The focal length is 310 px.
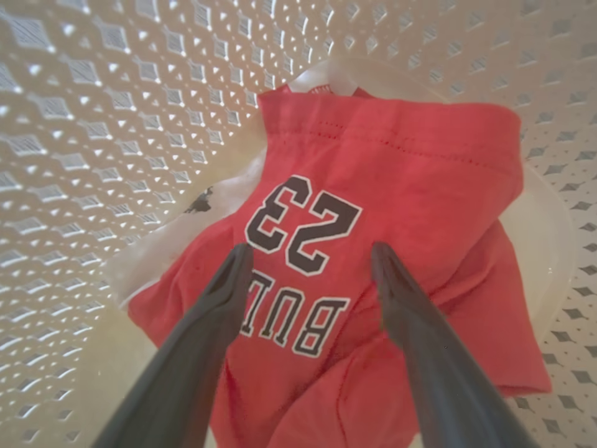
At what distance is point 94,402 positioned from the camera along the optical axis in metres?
0.157

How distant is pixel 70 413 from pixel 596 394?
235 mm

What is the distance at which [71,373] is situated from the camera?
0.151 metres

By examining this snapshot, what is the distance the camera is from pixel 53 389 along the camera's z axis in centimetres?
14.5

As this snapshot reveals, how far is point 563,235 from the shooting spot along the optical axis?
0.125 meters

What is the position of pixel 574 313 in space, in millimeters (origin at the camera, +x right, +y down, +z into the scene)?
(125, 41, 127)

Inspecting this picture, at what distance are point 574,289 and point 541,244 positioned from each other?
2.4cm

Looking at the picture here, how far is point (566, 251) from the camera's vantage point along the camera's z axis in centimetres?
12.7

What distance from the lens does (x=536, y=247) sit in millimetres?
137

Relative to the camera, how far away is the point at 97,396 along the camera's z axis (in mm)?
158

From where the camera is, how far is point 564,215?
121mm

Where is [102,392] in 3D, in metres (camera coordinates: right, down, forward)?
(-0.099, 0.085, 0.159)

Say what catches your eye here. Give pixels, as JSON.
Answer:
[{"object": "crumpled red fabric jersey", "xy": [398, 174]}]

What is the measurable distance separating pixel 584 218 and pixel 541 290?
4.3cm
